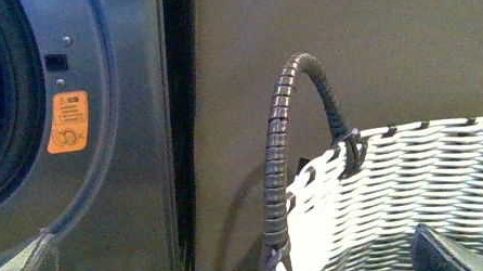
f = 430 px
Relative to the end effector, the looped handle near (x=284, y=157) falls on the right.
Distance from the claw tips to the woven white-and-dark basket near (x=404, y=201) is estimated at 33.4 centimeters.
